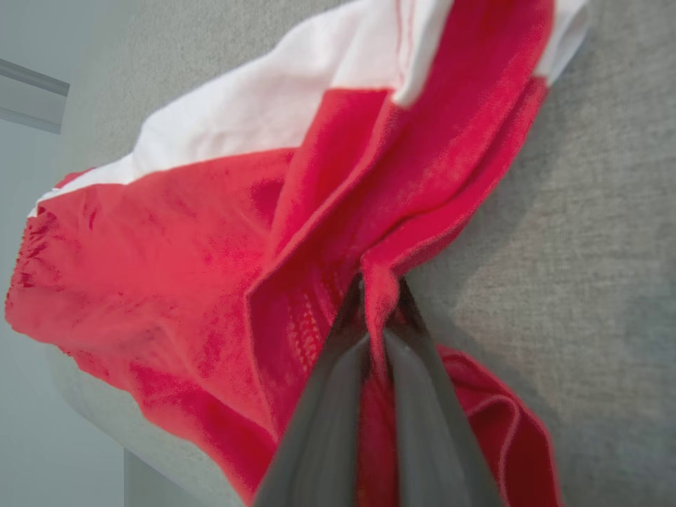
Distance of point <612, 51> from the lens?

0.064 m

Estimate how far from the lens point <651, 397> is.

0.062 m

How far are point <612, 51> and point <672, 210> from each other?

0.034 m

